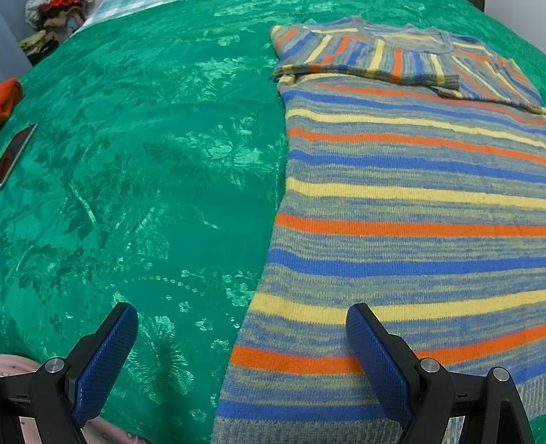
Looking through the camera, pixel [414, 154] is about 19.4cm away.
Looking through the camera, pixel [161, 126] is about 26.4cm away.
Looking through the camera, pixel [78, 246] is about 19.1cm away.
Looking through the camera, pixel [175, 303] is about 15.6cm away.
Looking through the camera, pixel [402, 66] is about 24.0cm away.
